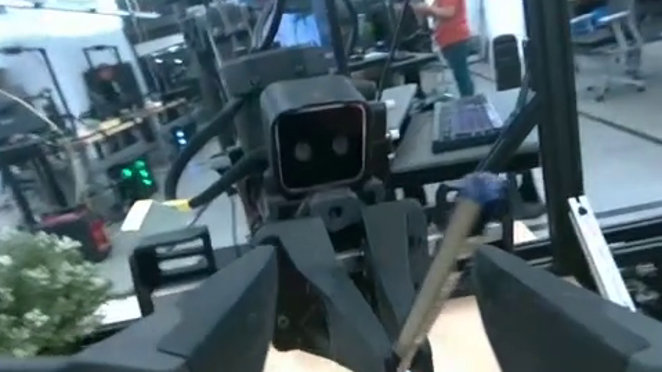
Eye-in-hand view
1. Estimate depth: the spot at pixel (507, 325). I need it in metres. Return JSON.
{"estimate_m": 0.089}
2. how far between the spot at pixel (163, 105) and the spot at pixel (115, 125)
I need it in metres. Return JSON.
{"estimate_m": 0.686}
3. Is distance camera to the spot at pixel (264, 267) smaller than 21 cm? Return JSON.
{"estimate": true}
